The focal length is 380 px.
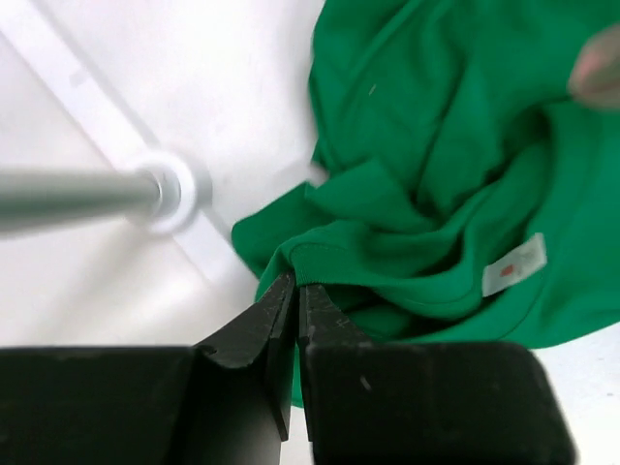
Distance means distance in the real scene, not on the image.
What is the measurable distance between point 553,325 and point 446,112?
0.135m

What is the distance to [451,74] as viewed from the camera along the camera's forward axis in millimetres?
199

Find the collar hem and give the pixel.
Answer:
(320, 257)

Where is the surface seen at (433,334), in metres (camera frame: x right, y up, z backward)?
(0.064, -0.051, -0.200)

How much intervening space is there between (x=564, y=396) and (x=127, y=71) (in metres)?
0.390

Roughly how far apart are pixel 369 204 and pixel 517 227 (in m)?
0.082

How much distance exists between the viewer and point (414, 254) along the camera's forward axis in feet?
0.669

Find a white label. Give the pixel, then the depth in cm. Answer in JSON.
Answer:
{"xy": [513, 263], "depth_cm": 20.4}

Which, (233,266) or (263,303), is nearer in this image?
(263,303)

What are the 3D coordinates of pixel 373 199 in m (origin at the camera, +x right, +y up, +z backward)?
(0.034, 0.022, -0.212)

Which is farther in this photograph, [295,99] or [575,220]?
[295,99]

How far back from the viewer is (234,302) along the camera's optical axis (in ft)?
0.870

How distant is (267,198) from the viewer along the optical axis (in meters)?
0.268

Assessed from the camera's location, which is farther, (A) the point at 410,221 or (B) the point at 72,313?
(B) the point at 72,313

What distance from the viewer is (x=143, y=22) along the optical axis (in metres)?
0.253

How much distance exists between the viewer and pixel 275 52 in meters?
0.249

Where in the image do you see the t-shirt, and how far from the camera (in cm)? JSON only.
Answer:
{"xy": [436, 145], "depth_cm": 20.6}

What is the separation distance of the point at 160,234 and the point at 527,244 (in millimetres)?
243

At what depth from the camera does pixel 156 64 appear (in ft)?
0.846

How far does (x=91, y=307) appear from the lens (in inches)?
11.75
